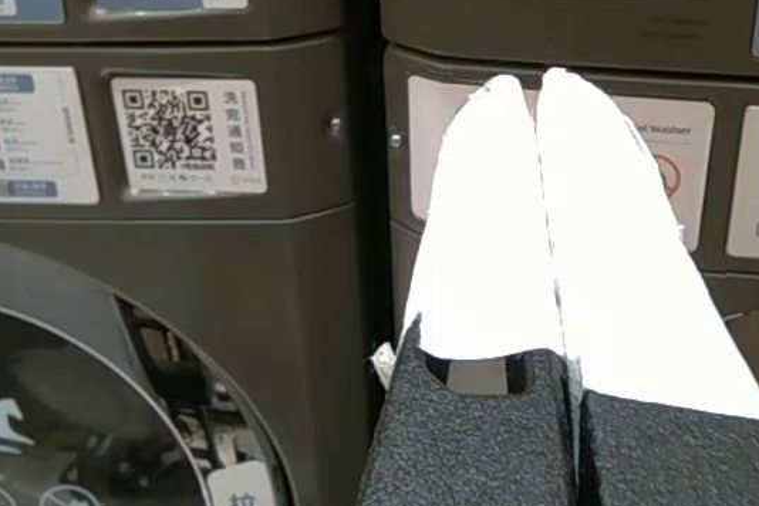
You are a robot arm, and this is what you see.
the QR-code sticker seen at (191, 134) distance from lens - 641 millimetres.
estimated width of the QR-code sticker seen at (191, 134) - 97 millimetres.
